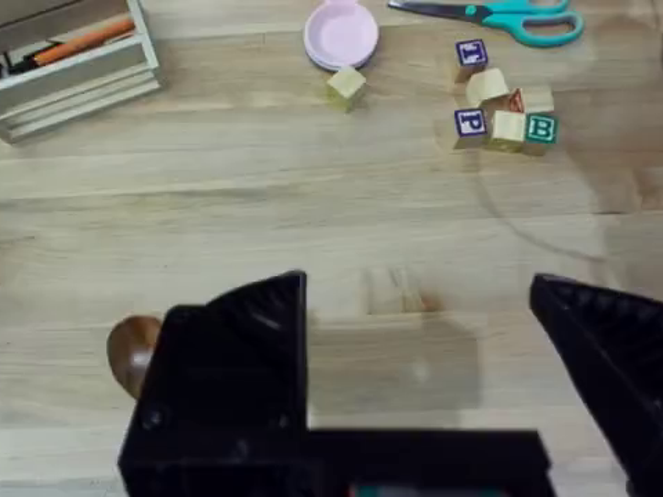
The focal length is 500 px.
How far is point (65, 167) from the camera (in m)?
0.54
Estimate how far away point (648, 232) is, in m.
0.50
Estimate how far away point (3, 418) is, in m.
0.48
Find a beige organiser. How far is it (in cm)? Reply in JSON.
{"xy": [32, 101], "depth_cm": 55.0}
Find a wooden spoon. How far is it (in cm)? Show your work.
Location: (131, 338)
Edges: (118, 383), (139, 317)
Apparent size = √((139 - 118)² + (383 - 317)²) = 69 px
Physical size ≈ 6.3 cm
Distance = focal length × physical size / apparent size = 500 × 6.3 / 69 = 45.7 cm
